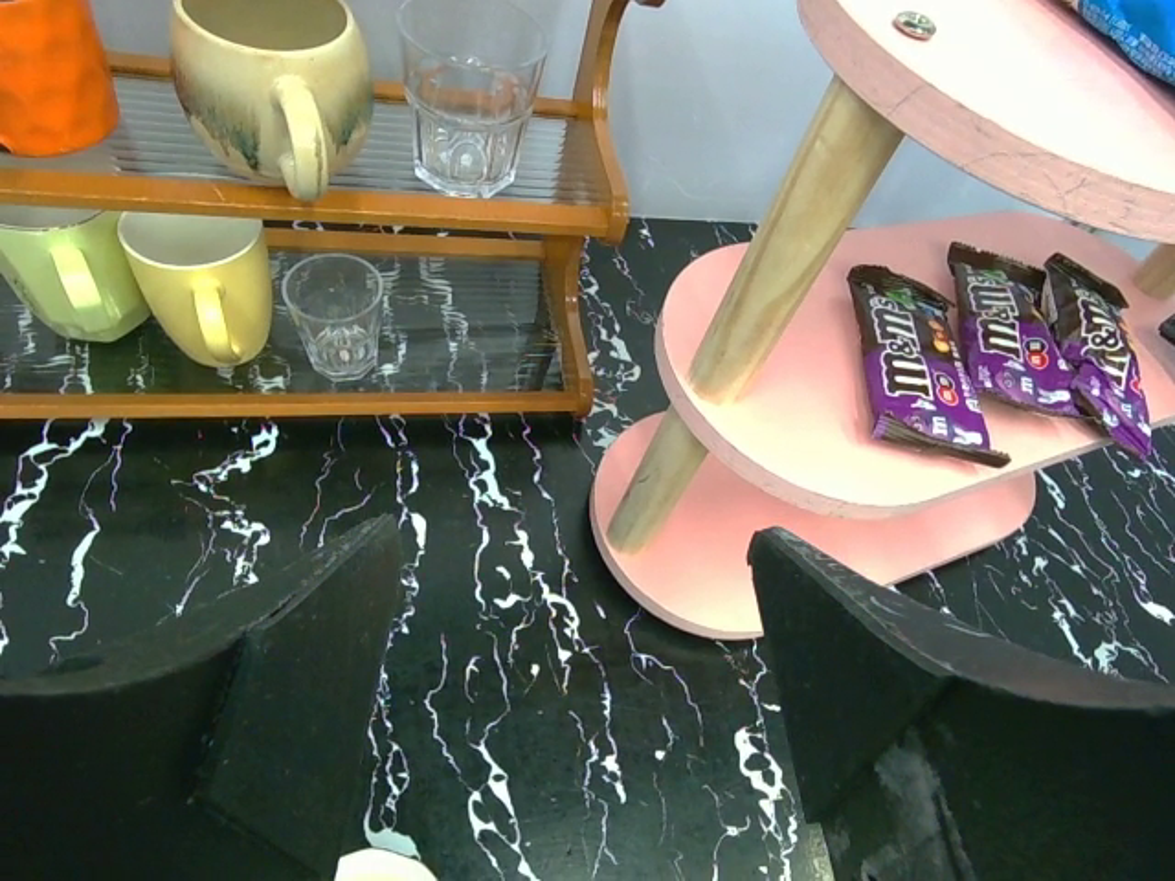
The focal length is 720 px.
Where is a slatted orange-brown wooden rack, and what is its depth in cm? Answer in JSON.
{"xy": [503, 267], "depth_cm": 64.0}
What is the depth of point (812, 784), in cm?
11.5
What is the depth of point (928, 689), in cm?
8.1
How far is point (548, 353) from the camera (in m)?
0.593
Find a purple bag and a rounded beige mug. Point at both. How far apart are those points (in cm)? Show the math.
Purple bag: pixel (924, 402), depth: about 34.2 cm
Rounded beige mug: pixel (270, 78), depth: about 34.5 cm
Gap across the image: about 35.3 cm
Depth gap = 34.5 - 34.2 = 0.3 cm
Distance = sqrt(gap across the image^2 + depth gap^2) = sqrt(35.3^2 + 0.3^2) = 35.3 cm
